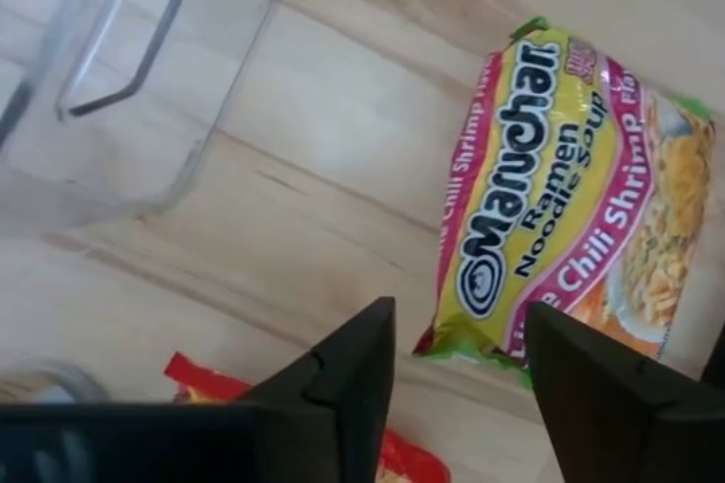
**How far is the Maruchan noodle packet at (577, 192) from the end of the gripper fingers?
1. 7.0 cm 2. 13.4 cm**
1. 7.0 cm

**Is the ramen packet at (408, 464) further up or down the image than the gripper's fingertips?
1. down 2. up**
1. down

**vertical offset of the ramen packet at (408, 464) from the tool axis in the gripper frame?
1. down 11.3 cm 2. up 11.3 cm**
1. down 11.3 cm

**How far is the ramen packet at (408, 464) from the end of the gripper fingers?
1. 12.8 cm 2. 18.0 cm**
1. 12.8 cm

